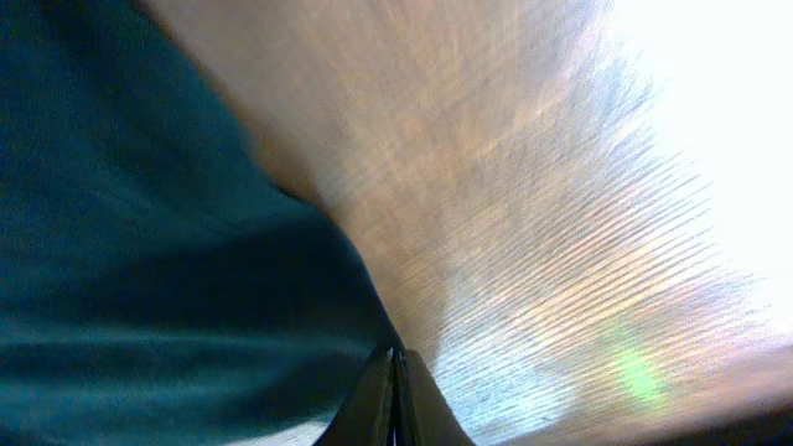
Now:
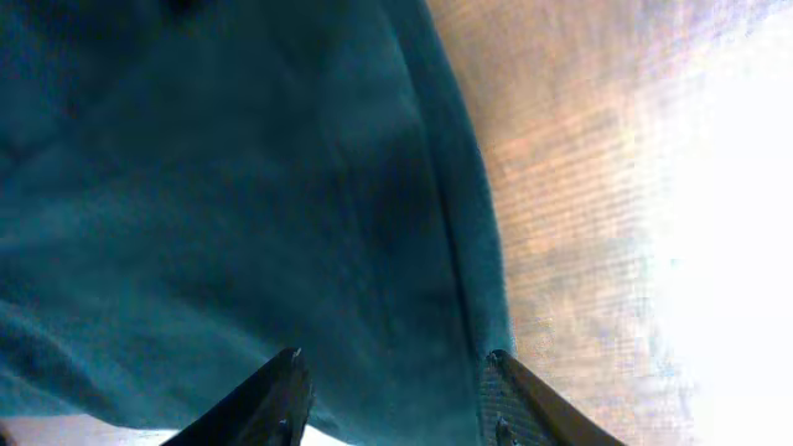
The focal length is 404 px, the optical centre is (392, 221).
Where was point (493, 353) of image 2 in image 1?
on the gripper
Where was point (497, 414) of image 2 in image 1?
on the gripper
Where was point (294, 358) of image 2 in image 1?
on the gripper
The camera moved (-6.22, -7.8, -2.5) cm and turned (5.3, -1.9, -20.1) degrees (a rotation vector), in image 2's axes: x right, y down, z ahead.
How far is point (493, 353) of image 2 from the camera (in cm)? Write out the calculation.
Same point in image 1: it moves with the camera, so can't triangulate
Estimated depth ~ 8.9 cm
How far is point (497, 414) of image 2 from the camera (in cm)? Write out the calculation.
Same point in image 1: it moves with the camera, so can't triangulate
Estimated depth ~ 8.3 cm
